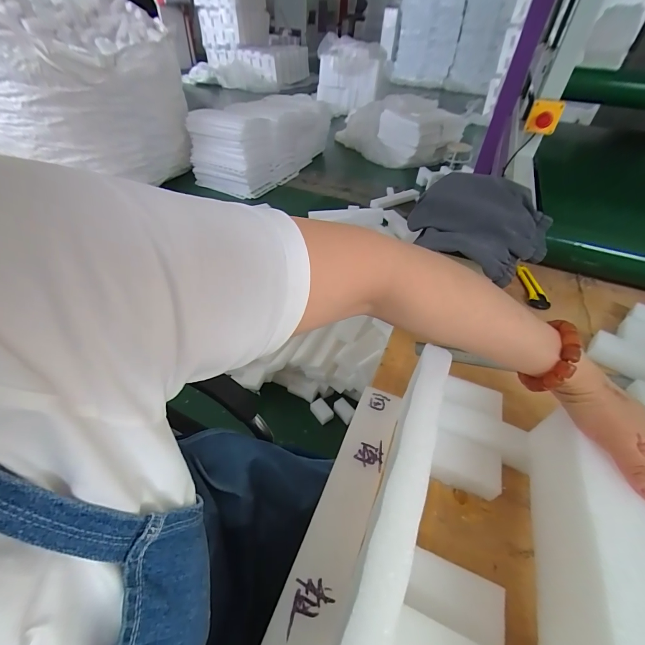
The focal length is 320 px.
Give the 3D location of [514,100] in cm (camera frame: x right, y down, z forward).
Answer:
(106.1, -122.8, 179.3)

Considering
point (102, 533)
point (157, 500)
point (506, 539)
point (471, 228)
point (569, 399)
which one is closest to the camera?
point (102, 533)

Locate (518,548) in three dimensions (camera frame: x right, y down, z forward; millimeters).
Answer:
(203, 234, 335)

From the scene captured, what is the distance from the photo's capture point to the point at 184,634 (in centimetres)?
18.5

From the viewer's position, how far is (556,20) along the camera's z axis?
1428 millimetres

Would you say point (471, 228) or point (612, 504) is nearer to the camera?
point (612, 504)

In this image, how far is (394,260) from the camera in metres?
0.258

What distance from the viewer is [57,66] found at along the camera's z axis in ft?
5.616

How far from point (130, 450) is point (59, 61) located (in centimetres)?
258.6

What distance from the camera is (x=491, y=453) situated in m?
0.370

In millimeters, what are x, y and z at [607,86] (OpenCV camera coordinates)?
(791, -656, 899)

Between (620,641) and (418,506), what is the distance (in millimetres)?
130

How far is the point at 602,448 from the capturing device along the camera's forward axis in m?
0.278

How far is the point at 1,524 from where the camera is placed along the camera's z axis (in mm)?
123

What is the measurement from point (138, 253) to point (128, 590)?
0.522ft

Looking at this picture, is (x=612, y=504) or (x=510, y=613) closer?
(x=612, y=504)

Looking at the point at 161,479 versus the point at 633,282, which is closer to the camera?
the point at 161,479

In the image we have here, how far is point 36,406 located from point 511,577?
1.368ft

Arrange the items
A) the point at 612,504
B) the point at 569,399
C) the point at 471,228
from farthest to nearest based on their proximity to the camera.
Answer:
the point at 471,228, the point at 569,399, the point at 612,504

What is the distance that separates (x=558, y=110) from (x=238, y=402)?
106.6 centimetres

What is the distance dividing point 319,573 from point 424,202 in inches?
26.38

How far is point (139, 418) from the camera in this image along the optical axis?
6.33 inches

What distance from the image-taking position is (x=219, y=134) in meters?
2.211
